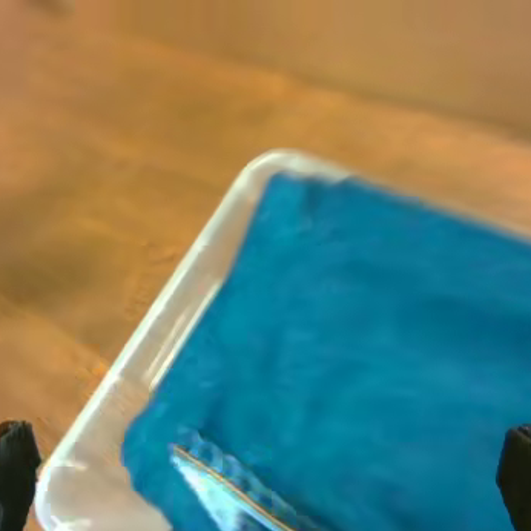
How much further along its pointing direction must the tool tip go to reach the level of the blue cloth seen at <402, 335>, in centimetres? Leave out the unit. 22.7
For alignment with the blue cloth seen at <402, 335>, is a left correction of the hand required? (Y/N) N
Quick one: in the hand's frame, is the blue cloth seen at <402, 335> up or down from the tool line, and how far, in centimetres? down by 11.2
